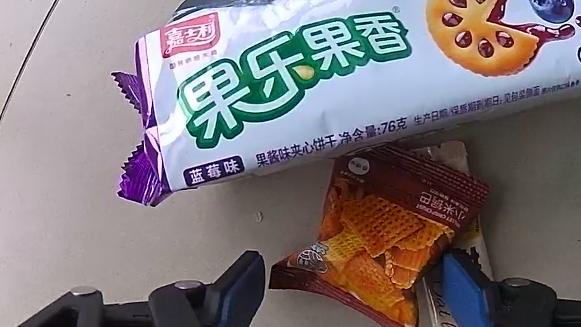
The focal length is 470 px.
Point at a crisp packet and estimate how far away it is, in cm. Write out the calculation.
Location: (396, 207)
Endpoints: (345, 304), (415, 154)
Span in the image = sqrt((415 - 345)^2 + (304 - 154)^2) = 166 px
Real span: about 5.6 cm
Distance = focal length * real span / span in the image = 470 * 5.6 / 166 = 15.9 cm
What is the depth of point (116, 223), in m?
0.16
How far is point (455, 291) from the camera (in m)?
0.12
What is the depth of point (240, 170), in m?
0.12
